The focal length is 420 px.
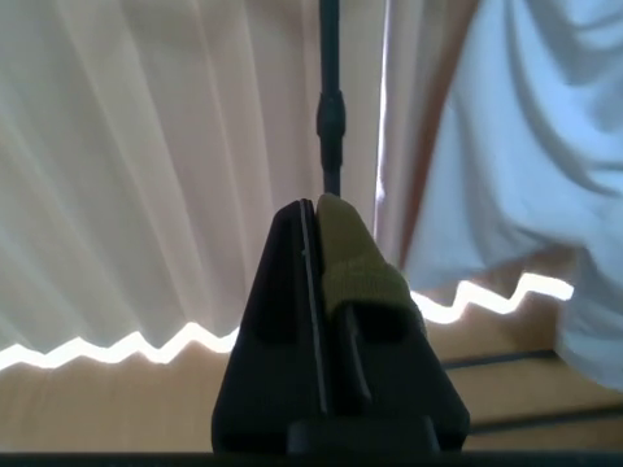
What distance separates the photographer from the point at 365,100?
66.1 centimetres

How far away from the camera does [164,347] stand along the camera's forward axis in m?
1.10

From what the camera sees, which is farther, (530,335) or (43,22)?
(530,335)

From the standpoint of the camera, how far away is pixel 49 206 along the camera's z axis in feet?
2.36

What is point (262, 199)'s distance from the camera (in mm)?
780

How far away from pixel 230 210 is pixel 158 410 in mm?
602

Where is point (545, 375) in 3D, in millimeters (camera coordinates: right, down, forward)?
(566, 346, 1070)

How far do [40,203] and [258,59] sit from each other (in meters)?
0.45

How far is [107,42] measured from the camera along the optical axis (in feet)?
1.80

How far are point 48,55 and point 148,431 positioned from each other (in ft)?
2.82

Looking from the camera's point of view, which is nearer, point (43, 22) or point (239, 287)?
point (43, 22)

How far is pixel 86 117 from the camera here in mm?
621

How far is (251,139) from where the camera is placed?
0.69 m

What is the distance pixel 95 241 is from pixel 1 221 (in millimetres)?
160

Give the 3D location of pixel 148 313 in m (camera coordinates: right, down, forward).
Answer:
(-0.386, 0.189, 0.982)

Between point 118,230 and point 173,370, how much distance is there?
0.49m

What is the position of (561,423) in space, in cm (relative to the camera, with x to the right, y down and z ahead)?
(56.0, 42.9, 99.3)

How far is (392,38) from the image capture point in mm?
601

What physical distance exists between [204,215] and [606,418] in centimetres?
99.2

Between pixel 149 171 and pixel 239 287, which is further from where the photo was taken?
pixel 239 287

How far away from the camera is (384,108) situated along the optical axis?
26.59 inches
